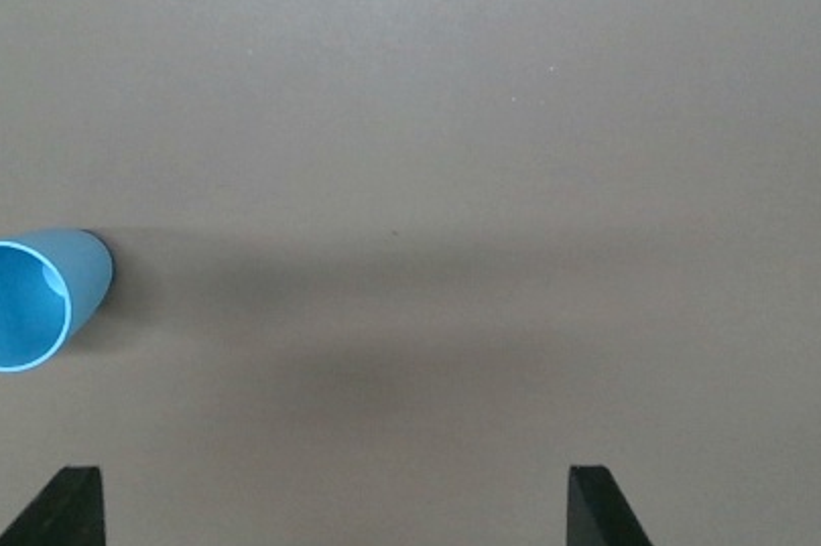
Give me the side offset to the blue cup located at [13, 297], measured from the fingertips. Give it in cm. Format: JSON Use signs: + is left. Answer: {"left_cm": 23.8}
Would moving the gripper 70 centimeters in its pointing direction leave it still before the blue cup located at [13, 297]? Format: JSON Answer: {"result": false}
